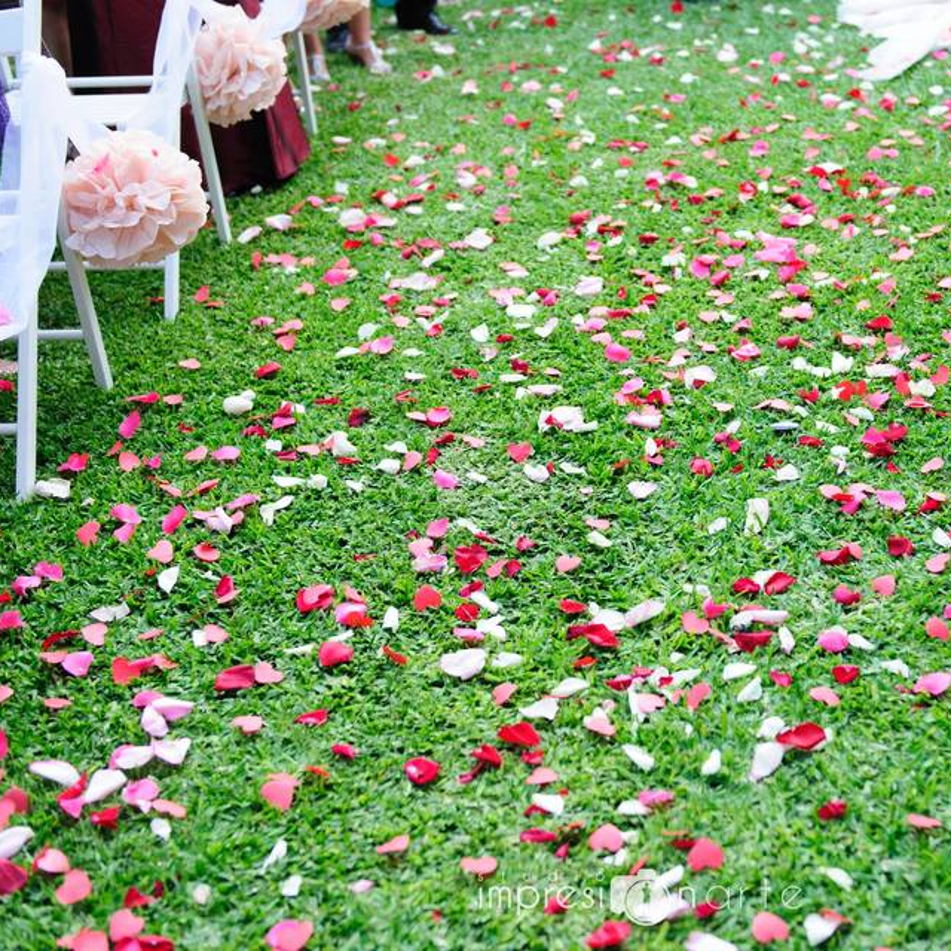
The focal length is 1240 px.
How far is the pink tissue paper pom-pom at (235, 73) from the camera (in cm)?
356.8
